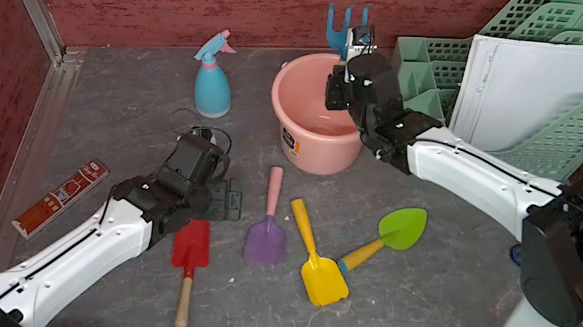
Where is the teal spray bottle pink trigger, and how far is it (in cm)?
(213, 90), 106.8 cm
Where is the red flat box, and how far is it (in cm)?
(30, 223), 91.9 cm
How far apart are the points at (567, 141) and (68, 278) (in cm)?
88.2
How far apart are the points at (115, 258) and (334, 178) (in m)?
0.557
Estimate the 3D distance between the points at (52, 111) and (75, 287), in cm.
75.1
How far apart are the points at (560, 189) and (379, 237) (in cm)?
46.0
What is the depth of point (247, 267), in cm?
88.1
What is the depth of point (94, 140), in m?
1.056
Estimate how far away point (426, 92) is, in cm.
105.7
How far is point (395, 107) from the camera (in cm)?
69.1
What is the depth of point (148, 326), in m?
0.817
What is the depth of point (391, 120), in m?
0.698
